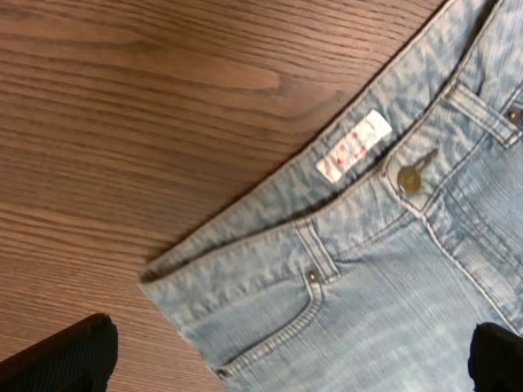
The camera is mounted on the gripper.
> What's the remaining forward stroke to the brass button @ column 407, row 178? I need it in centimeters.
16.2 centimetres.
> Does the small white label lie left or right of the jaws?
Right.
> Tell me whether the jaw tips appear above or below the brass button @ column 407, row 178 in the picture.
Below.
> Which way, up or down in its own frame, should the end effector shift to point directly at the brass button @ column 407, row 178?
Down.
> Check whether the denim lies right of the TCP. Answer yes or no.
Yes.
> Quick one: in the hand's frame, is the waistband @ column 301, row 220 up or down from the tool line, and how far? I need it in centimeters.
Down by 5.2 centimetres.
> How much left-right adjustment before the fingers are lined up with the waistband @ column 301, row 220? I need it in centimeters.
Right by 0.4 centimetres.
